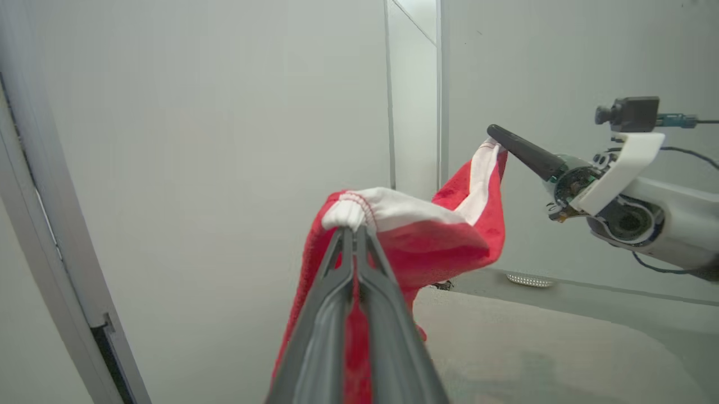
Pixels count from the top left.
Which sits further from the lens, pixel (460,380) or pixel (523,328)? Answer in a sentence. Answer: Pixel (523,328) is further.
How far into the scene is pixel (523,365), counting from the camera? No need to be exact. Answer in a sentence. Answer: It's about 40 cm away.
Which one's further back, pixel (638,361) or pixel (557,326)? Answer in a sentence. Answer: The farther one is pixel (557,326).
